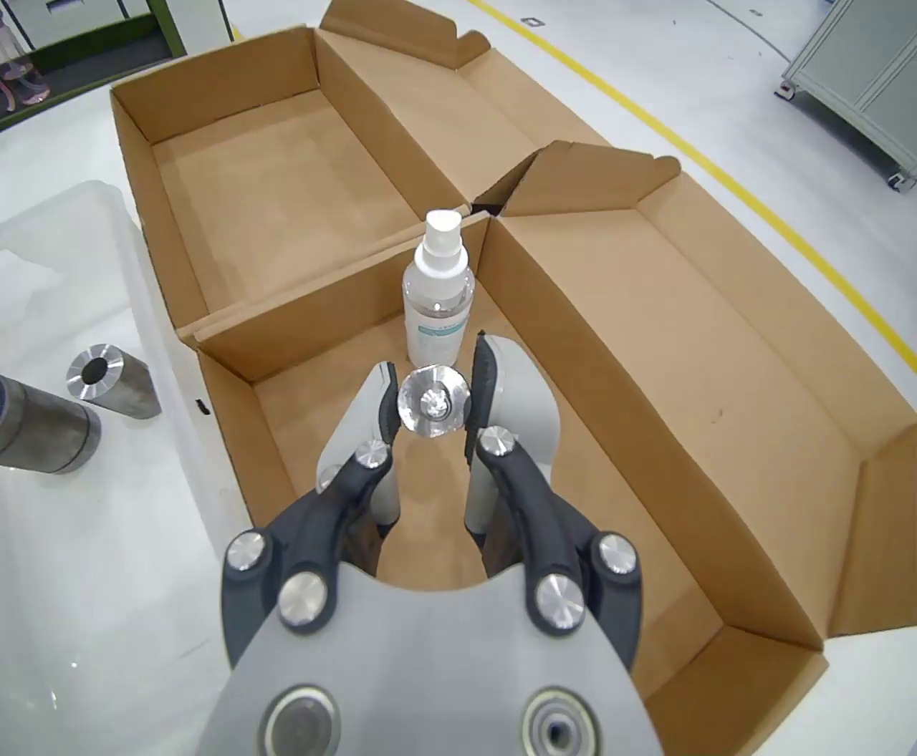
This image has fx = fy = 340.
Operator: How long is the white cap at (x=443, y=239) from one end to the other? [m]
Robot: Estimated 0.033 metres.
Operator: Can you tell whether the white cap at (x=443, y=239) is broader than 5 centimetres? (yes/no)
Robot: No.
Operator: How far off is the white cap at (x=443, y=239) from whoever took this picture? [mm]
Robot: It's roughly 148 millimetres from the lens.
